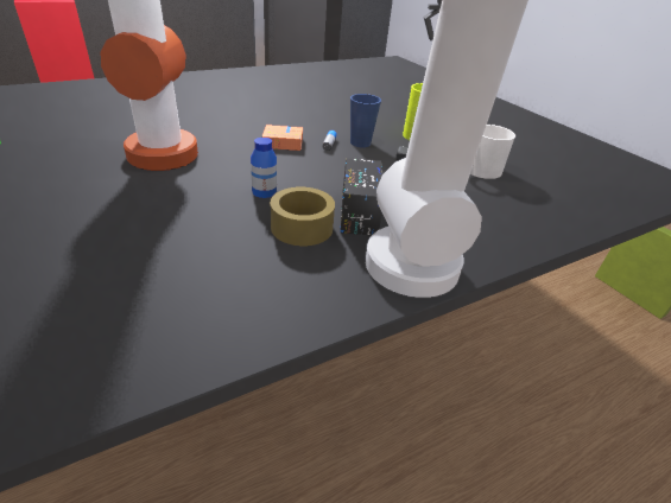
sensor-to-bottle near (264, 169) distance - 75 centimetres
more remote of point (228, 488) and the box near (284, 137) - point (228, 488)
farther from lens, point (183, 360) or point (494, 225) - point (494, 225)
